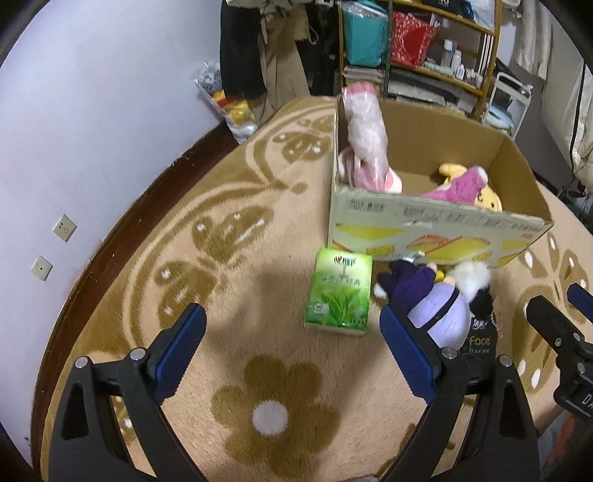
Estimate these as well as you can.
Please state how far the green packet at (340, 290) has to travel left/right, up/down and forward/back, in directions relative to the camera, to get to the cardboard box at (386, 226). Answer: 3.2 cm to the right, 5.4 cm up, 2.1 cm back.
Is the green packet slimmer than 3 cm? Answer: Nope.
